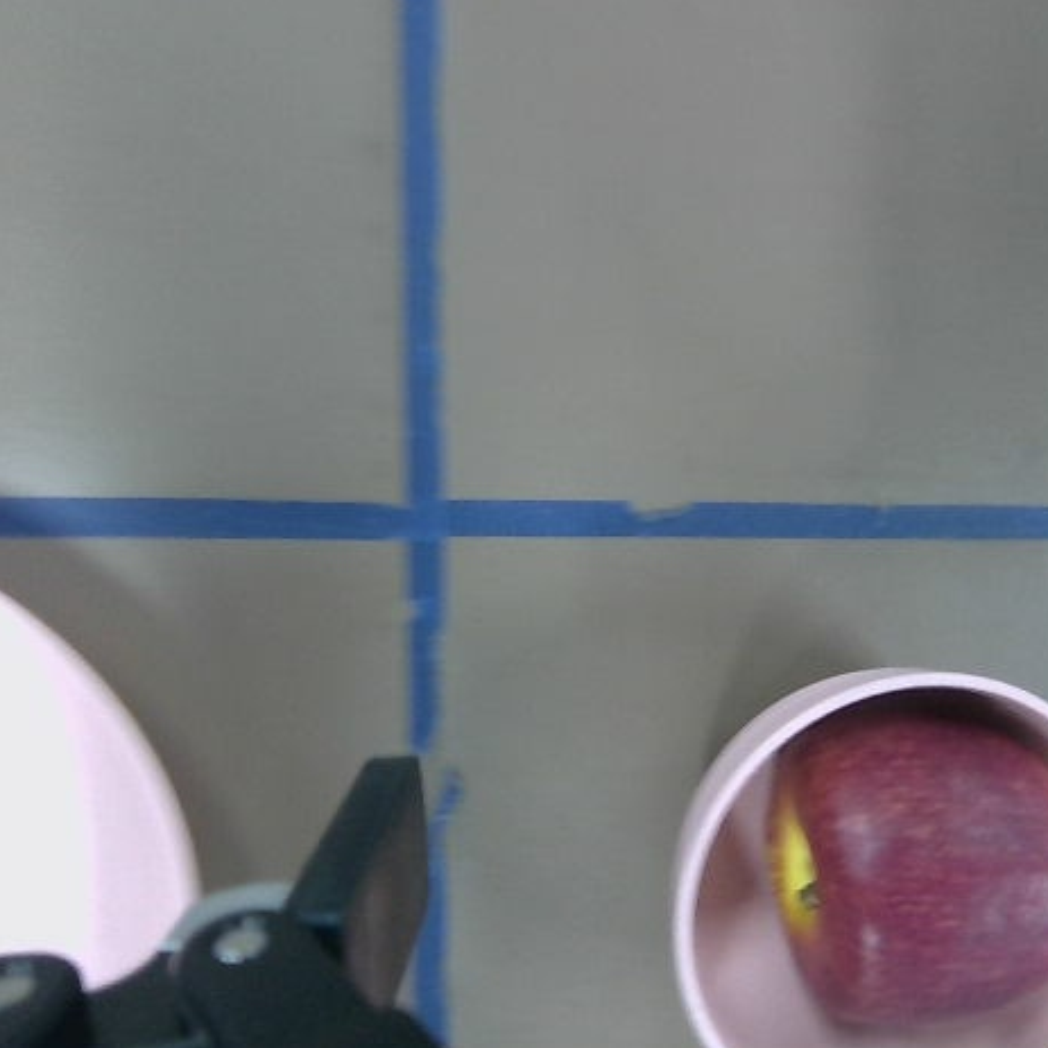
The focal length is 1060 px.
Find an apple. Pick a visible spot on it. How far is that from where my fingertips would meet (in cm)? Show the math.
Where the fingertips would meet: pixel (740, 789), depth ≈ 15.9 cm
Apple: pixel (913, 818), depth ≈ 23.9 cm
Ahead = object depth - fingertip depth = 23.9 - 15.9 = 8.0 cm
Right of the fingertips ≈ 4.5 cm
Down from the fingertips ≈ 2.6 cm
Straight-line distance = √(ahead² + right² + down²) = √(8.0² + 4.5² + 2.6²) = 9.5 cm
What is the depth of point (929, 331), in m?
0.29
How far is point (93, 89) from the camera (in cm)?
24.4
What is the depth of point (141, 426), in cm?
25.7
